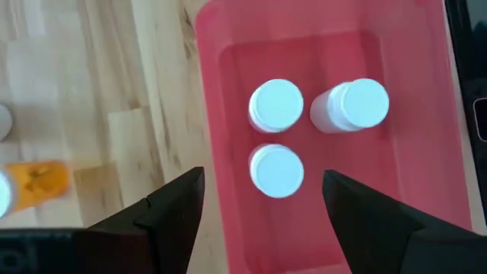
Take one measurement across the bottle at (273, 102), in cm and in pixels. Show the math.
Actual size ~ 3.6 cm
Opposite edges: (261, 85), (290, 126)
Size in the image = sqrt((290 - 261)**2 + (126 - 85)**2) = 50 px
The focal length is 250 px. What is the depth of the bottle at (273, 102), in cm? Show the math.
Distance from the camera = focal length * actual size / size in the image = 250 * 3.6 / 50 = 18.0 cm
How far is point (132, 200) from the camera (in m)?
0.244
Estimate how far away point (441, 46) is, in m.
0.185
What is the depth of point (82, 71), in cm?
24.3
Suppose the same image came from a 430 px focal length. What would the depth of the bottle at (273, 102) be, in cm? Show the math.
Distance from the camera = focal length * actual size / size in the image = 430 * 3.6 / 50 = 31.0 cm
